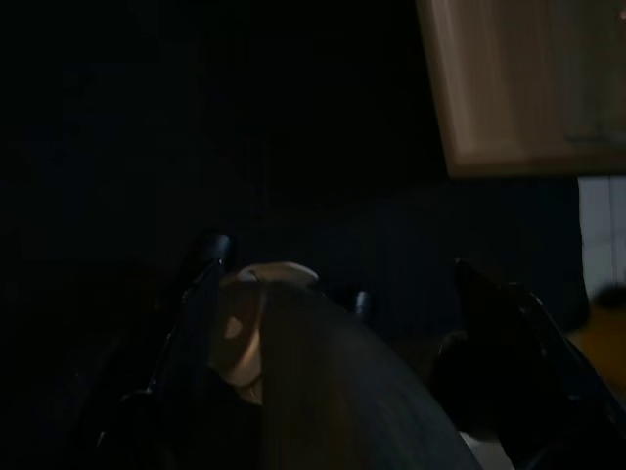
the spot at pixel (195, 364) depth estimate: 82 millimetres
range to the spot at pixel (604, 395): 66 millimetres
nearest to cam (the spot at pixel (576, 352)|the spot at pixel (559, 228)): The spot at pixel (576, 352)
the spot at pixel (188, 337) observed depth: 80 millimetres
camera depth of the spot at pixel (575, 208): 820 millimetres
viewer distance to the spot at pixel (211, 286): 96 millimetres
distance the spot at pixel (604, 395) to the spot at pixel (575, 208): 903 millimetres
